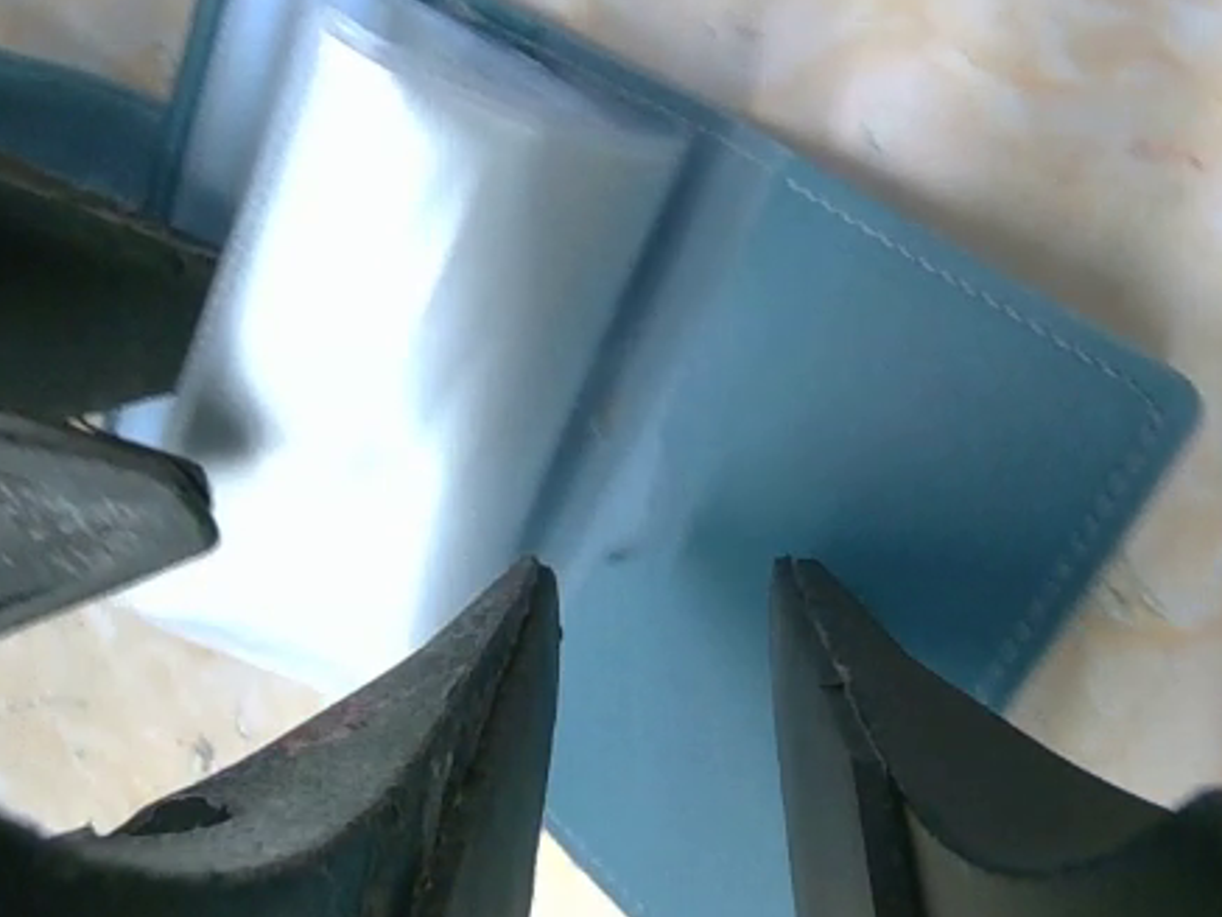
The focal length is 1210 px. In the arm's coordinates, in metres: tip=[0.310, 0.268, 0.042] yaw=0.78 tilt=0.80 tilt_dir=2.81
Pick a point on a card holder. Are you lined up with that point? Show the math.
Card holder: pixel (843, 403)
Going straight down, the gripper lands at: (736, 533)
Gap right in the image ≈ 0.015 m
Gap up in the image ≈ 0.020 m
Image right, in the arm's axes = (cos(yaw), sin(yaw)) = (cos(0.78), sin(0.78)) = (0.711, 0.703)
Image up, in the arm's axes = (-sin(yaw), cos(yaw)) = (-0.703, 0.711)
Move = gap right × image right + gap up × image up = 0.015 × (0.711, 0.703) + 0.020 × (-0.703, 0.711) = (-0.003, 0.025) m
Target = tip + move = (0.310, 0.268) + (-0.003, 0.025) = (0.307, 0.293) m
Distance to move = √((-0.003)² + 0.025²) = 0.025 m
Lined up (within 0.02 m)? 0.025 ≥ 0.02, so no
